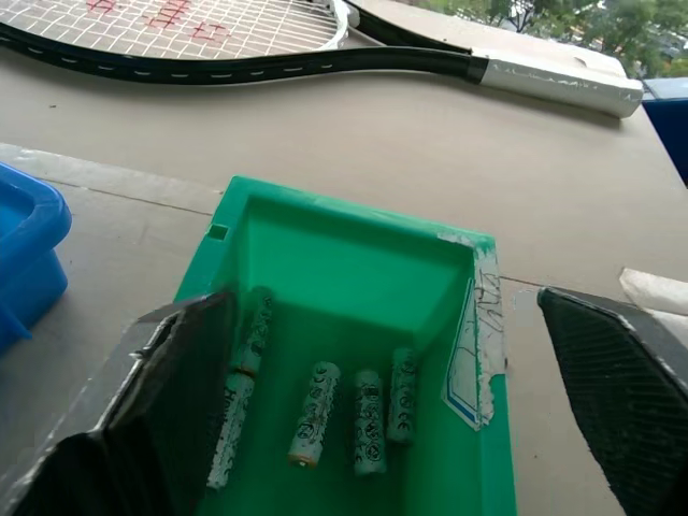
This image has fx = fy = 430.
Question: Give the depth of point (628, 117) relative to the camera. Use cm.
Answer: Its depth is about 42.6 centimeters.

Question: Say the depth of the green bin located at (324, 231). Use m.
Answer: About 0.178 meters from the camera.

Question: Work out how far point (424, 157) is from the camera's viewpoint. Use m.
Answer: It's about 0.328 meters away.

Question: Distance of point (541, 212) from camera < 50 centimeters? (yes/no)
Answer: yes

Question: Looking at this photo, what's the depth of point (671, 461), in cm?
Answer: Close to 6.2 centimeters.

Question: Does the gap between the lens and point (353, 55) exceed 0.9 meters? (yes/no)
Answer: no

